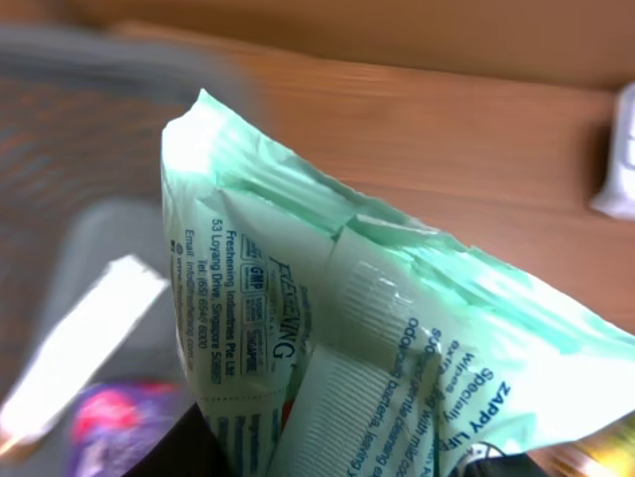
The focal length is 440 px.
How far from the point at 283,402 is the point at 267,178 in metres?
0.040

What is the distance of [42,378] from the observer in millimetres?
435

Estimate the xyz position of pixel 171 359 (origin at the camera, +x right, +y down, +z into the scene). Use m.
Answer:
(-0.156, 0.129, 0.468)

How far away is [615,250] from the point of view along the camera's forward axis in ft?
1.601

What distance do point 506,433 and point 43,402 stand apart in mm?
481

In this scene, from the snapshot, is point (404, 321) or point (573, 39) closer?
point (404, 321)

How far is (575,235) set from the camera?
49.6 cm

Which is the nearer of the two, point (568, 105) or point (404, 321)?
point (404, 321)

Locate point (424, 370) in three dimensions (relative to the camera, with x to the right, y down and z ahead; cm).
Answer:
(1.7, 2.0, 6.7)

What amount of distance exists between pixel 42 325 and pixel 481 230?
50.4 cm

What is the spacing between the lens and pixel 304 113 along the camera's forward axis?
0.561m

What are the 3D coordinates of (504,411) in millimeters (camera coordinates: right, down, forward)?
(29, 26, 66)

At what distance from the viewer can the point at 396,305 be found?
6.8 centimetres

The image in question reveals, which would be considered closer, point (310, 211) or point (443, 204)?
point (310, 211)

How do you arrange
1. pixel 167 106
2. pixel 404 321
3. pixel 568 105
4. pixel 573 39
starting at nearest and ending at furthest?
pixel 404 321 → pixel 167 106 → pixel 573 39 → pixel 568 105

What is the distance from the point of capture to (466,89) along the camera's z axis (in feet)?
1.815

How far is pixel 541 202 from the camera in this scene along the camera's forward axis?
50.9 centimetres

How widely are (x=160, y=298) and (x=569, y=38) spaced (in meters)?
0.540

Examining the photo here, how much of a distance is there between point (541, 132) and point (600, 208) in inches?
4.53

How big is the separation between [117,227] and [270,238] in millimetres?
491

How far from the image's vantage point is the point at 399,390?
0.224ft

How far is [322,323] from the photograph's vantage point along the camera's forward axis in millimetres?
72

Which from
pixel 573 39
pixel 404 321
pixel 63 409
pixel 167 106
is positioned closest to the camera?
pixel 404 321
